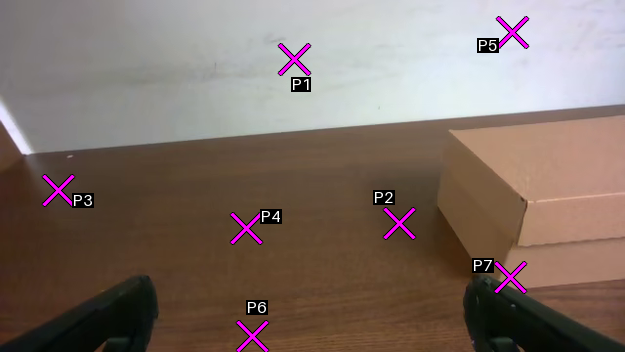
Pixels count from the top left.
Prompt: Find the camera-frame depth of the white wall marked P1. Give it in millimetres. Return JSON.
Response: {"answer_mm": 563}

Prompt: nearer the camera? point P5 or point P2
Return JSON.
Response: {"answer": "point P2"}

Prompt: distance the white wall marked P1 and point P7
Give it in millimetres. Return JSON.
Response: {"answer_mm": 462}

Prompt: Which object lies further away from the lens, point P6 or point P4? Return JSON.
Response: {"answer": "point P4"}

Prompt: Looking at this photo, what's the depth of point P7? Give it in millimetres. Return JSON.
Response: {"answer_mm": 275}

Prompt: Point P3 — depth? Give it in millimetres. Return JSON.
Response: {"answer_mm": 501}

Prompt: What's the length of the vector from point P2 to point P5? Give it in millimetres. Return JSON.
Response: {"answer_mm": 432}

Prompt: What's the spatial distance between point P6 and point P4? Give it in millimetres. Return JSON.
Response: {"answer_mm": 145}

